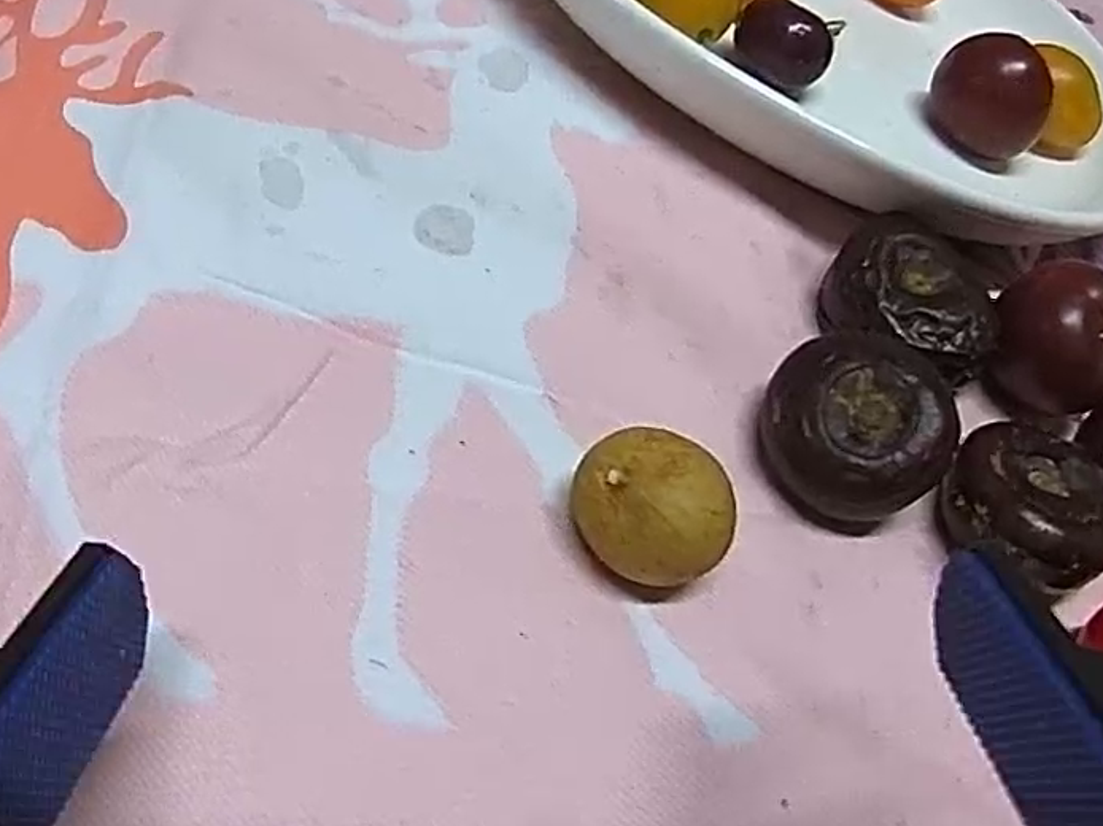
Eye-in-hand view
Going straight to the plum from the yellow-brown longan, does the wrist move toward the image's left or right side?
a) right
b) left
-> a)
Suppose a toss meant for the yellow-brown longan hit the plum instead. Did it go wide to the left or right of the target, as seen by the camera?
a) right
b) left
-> a)
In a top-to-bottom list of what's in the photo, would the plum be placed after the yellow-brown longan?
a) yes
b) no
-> b)
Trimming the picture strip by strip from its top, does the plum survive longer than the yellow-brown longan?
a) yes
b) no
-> b)
